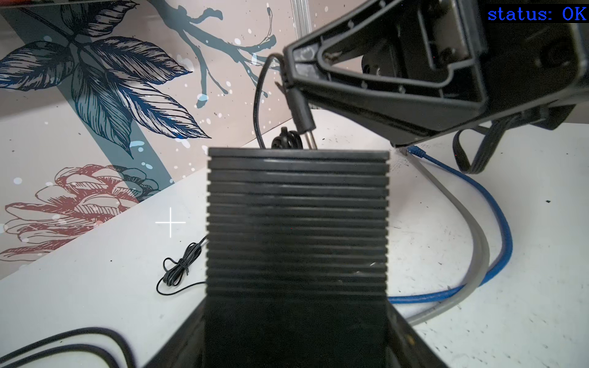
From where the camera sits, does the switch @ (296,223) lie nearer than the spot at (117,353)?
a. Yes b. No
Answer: a
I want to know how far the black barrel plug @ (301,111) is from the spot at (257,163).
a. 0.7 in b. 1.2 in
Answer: b
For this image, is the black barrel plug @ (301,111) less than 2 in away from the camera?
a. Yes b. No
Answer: b
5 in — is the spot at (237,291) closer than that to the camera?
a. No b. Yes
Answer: b
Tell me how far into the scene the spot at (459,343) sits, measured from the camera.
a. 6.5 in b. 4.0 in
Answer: a
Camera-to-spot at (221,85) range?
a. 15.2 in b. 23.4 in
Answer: b
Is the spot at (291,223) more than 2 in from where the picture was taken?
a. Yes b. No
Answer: a
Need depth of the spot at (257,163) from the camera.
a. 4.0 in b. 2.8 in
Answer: b
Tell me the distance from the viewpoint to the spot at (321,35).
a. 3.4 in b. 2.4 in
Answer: a
